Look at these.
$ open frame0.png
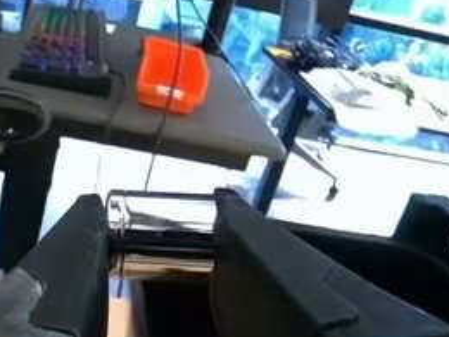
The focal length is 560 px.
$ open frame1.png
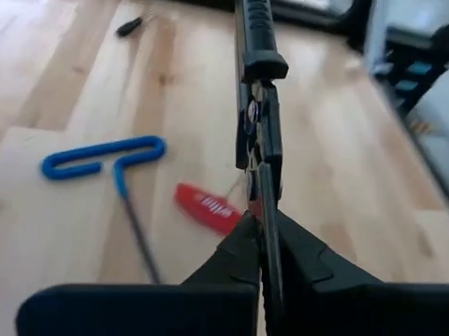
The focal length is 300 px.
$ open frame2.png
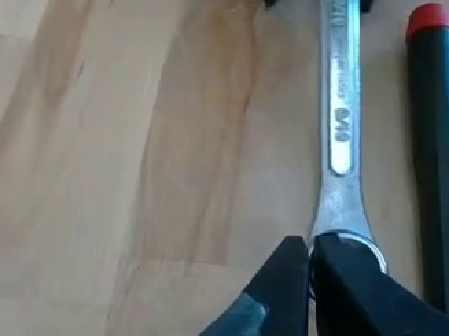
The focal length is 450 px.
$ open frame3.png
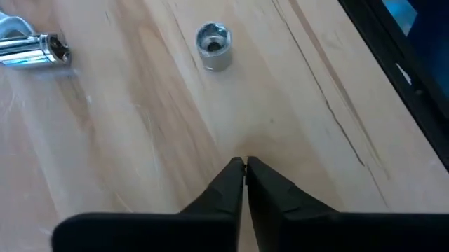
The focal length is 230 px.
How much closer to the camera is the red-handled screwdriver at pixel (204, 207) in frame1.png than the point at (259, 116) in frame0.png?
73.9 centimeters
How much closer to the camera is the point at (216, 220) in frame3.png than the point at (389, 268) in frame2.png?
7.5 centimeters
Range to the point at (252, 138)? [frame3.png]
11.6 centimeters
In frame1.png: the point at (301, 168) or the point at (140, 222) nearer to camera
the point at (140, 222)
